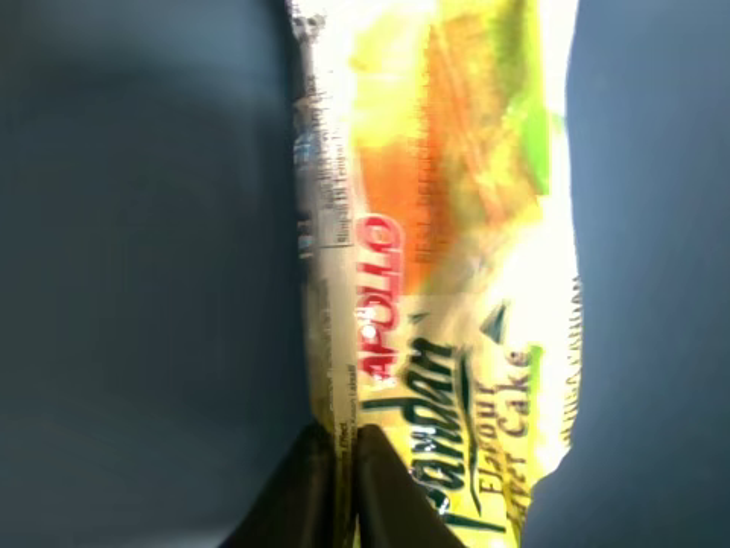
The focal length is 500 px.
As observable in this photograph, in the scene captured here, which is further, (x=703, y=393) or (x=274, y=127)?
(x=703, y=393)

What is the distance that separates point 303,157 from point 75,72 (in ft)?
0.158

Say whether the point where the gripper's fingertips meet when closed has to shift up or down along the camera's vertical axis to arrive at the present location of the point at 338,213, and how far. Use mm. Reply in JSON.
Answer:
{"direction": "up", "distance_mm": 46}

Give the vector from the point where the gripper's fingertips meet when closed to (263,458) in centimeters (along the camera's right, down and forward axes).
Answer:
(-1.5, 0.6, 0.9)

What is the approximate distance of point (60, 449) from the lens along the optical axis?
0.313 ft

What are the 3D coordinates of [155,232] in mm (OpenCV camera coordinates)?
(-43, -9, 99)

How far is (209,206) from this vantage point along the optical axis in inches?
3.96

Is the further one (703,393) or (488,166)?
(703,393)

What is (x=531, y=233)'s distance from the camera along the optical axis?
0.358 ft

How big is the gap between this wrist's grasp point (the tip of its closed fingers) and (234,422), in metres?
0.023

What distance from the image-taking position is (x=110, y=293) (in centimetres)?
9.7

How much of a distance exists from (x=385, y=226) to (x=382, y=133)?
19mm

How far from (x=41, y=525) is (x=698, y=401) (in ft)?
0.505

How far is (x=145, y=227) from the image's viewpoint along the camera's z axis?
98 millimetres

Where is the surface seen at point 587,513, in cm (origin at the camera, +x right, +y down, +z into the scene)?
(5.4, 5.8, 12.2)

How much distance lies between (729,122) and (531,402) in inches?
3.46

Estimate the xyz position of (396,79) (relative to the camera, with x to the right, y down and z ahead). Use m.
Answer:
(0.006, -0.040, 0.102)

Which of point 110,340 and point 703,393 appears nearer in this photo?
point 110,340

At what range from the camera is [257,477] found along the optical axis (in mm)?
104

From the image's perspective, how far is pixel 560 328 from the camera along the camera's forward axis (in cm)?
11.2

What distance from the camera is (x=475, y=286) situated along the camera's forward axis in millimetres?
106

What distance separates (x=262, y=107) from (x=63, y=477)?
3.38 inches

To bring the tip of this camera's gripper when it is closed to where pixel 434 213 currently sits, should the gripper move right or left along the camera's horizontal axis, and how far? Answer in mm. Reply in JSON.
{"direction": "right", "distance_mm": 21}

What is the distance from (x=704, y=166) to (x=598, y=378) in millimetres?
59

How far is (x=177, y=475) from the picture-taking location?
10.1cm
